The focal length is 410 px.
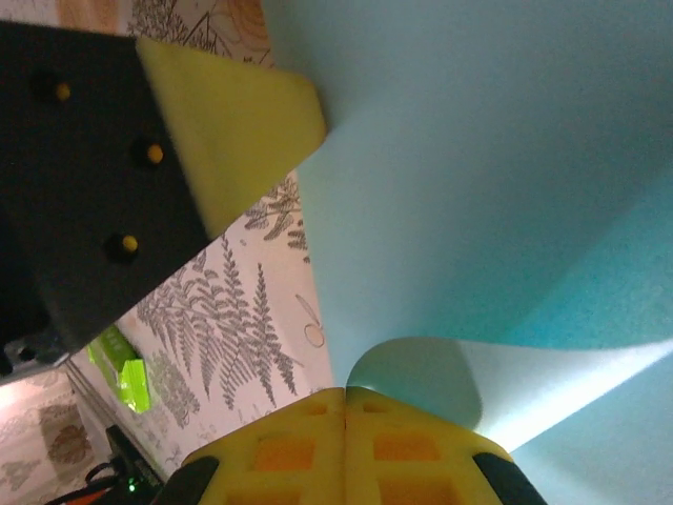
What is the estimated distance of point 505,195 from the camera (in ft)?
0.24

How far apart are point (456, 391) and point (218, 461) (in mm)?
52

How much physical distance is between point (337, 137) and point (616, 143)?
5.6 centimetres

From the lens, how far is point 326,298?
0.387 ft

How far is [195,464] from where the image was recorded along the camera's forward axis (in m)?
0.06

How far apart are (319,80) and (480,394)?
7.9cm

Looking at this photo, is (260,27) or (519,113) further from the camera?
(260,27)

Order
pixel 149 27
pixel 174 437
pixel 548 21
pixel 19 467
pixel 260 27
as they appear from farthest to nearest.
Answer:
pixel 19 467, pixel 174 437, pixel 149 27, pixel 260 27, pixel 548 21

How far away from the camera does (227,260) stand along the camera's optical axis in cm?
15.4

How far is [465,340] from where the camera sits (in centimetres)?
8.9

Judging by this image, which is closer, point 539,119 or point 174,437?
point 539,119

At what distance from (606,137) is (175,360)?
0.23 m

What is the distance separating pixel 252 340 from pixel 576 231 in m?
0.12

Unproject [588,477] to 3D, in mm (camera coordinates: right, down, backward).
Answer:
(49, 44, -79)

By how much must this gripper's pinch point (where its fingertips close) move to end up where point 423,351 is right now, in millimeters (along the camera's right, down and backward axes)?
(18, -13, -2)

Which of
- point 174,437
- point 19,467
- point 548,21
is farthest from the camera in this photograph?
point 19,467

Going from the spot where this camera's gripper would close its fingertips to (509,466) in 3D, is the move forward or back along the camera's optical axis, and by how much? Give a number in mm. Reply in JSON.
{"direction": "back", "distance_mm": 34}

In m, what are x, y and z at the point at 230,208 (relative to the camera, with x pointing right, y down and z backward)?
(-0.020, -0.008, -0.076)

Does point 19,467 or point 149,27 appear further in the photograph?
point 19,467

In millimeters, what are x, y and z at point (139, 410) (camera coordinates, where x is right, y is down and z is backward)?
(-147, 116, -298)

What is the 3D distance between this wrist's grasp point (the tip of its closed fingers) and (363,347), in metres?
0.02

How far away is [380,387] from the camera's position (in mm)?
99

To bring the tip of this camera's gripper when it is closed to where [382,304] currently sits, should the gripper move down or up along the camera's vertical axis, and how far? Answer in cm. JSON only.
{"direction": "up", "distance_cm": 2.3}

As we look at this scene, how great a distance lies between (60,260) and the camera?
0.07m

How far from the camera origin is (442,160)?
0.08 metres

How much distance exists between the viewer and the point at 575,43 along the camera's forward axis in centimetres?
6.0
